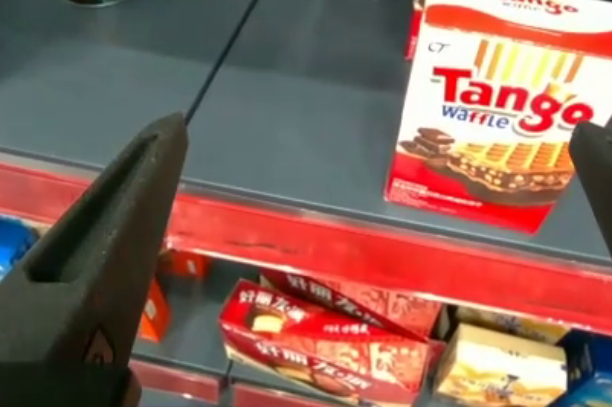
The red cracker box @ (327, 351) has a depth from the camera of 58.4 centimetres.
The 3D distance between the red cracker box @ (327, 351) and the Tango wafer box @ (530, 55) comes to 46.5 centimetres.
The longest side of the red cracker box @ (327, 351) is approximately 24.6 centimetres.
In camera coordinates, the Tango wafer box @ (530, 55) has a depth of 22.7 centimetres.
